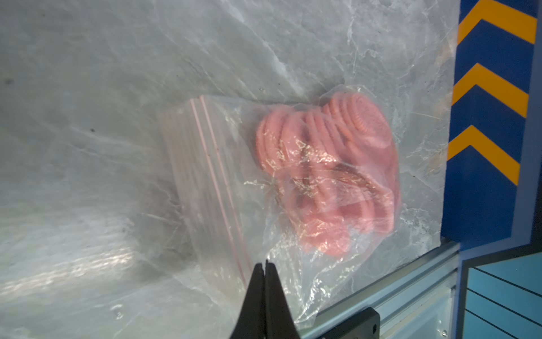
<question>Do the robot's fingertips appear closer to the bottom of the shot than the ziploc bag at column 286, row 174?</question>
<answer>yes</answer>
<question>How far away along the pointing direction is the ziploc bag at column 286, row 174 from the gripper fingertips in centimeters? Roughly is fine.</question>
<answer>approx. 4 centimeters</answer>
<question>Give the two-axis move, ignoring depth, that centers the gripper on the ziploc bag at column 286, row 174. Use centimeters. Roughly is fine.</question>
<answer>right 1 centimeter, then up 3 centimeters</answer>
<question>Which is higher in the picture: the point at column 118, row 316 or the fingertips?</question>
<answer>the fingertips</answer>
